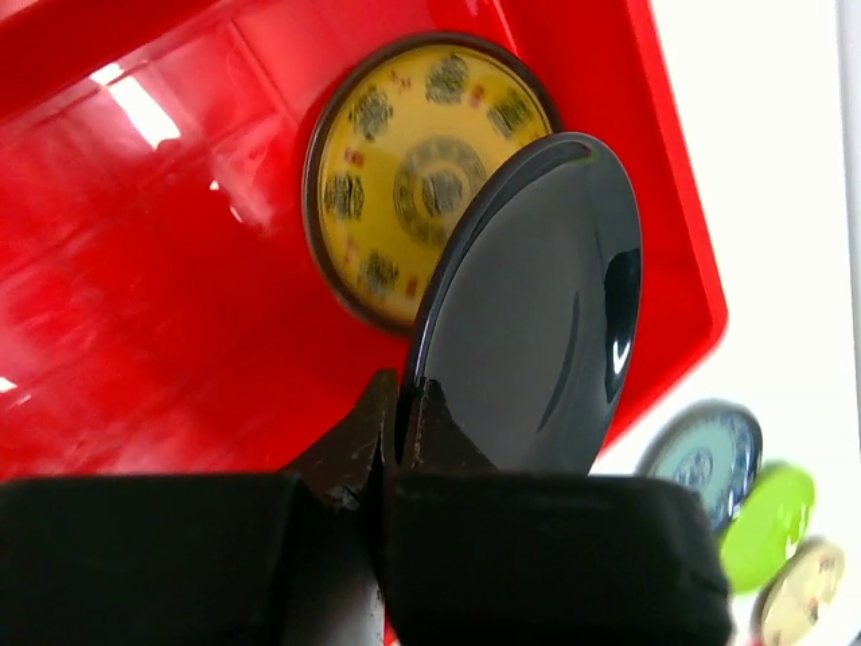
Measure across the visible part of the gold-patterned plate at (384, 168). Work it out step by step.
Physical size ≈ 13.9 cm
Edge pixels: (326, 275), (495, 45)
Size in the image = √((495 - 326)² + (275 - 45)²) = 285 px
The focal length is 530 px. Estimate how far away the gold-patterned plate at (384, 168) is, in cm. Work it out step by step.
Distance = focal length · physical size / size in the image = 530 · 13.9 / 285 = 25.8 cm
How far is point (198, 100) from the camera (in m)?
0.218
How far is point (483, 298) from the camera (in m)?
0.153
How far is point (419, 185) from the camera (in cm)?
26.2
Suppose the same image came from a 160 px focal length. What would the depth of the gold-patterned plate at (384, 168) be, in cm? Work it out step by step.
Distance = focal length · physical size / size in the image = 160 · 13.9 / 285 = 7.8 cm
